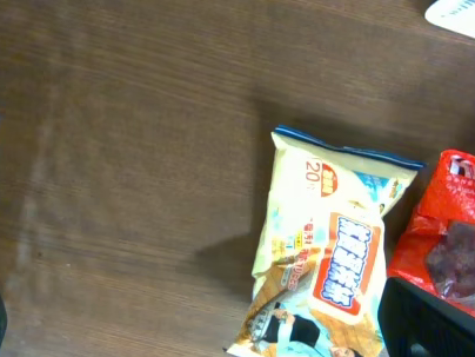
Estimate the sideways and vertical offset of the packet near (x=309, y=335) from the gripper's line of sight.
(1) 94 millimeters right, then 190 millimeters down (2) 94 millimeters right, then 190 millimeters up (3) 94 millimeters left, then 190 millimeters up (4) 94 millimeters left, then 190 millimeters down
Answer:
(1)
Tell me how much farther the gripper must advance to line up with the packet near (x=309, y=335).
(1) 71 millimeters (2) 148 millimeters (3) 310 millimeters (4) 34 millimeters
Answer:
(2)
